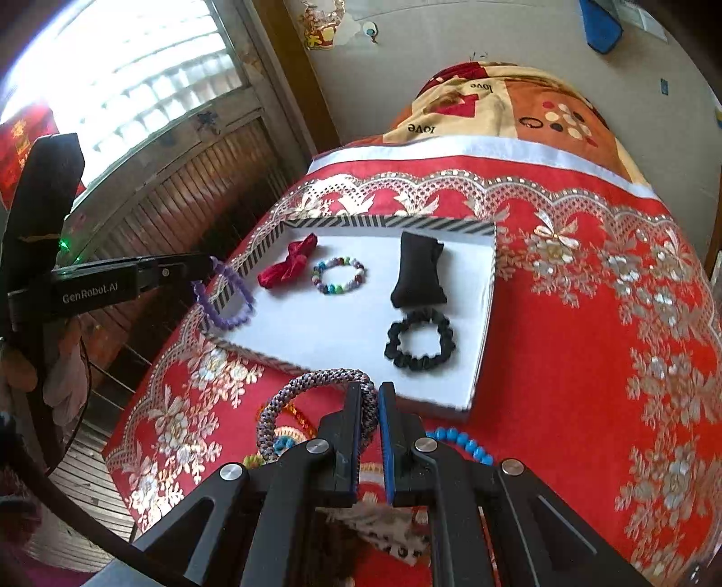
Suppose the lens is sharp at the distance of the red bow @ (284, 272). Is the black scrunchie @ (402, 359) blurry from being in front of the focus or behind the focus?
in front of the focus
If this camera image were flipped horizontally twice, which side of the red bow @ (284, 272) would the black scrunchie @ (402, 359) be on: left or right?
right
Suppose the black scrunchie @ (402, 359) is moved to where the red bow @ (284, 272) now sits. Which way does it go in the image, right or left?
left
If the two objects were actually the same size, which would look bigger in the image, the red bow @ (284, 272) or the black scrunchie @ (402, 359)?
the black scrunchie
